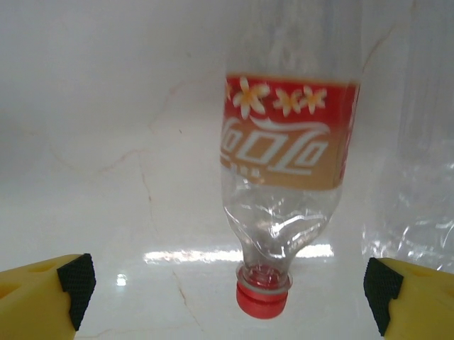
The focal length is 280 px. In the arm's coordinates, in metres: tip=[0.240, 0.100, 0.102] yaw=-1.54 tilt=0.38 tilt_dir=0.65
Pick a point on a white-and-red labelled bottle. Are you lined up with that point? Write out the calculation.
White-and-red labelled bottle: at (292, 81)
Where the gripper would land: (248, 227)
Error right in the picture ≈ 0.018 m
Error up in the picture ≈ 0.064 m
Picture right, in the arm's axes = (cos(yaw), sin(yaw)) = (cos(-1.54), sin(-1.54)) = (0.031, -1.000)
Picture up, in the arm's axes = (-sin(yaw), cos(yaw)) = (1.000, 0.031)
Move = error right * picture right + error up * picture up = 0.018 * (0.031, -1.000) + 0.064 * (1.000, 0.031) = (0.065, -0.016) m
Goal = tip + move = (0.240, 0.100) + (0.065, -0.016) = (0.305, 0.084) m
Length of the move = sqrt(0.065^2 + (-0.016)^2) = 0.067 m
Lined up (within 0.02 m)? 0.067 >= 0.02, so no
